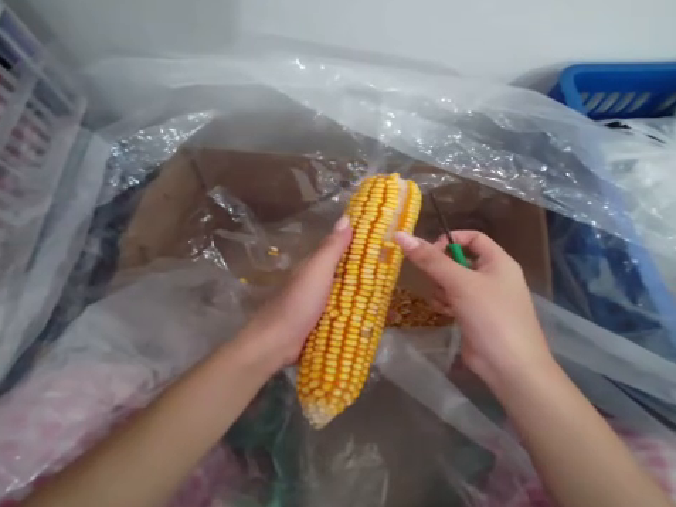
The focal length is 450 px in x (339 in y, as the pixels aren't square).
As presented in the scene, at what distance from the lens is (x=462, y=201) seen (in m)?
0.533

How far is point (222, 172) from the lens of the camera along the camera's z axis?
0.566 m

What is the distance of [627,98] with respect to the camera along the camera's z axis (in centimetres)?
51.2

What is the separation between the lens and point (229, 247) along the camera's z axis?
1.607 ft

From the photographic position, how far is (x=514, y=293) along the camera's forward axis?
0.831ft

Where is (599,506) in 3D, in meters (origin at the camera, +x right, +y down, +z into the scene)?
(0.117, 0.148, 0.217)

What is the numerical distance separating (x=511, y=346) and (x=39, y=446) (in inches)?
10.55

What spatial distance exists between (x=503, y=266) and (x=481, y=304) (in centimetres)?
4.1

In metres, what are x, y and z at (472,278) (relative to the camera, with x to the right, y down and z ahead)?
(0.076, 0.018, 0.255)

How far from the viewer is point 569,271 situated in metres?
0.407

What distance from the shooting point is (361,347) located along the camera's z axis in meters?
0.271

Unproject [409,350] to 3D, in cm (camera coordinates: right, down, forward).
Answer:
(6.6, 11.7, 42.7)

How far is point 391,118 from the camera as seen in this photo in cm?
32.1

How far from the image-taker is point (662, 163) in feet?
1.374
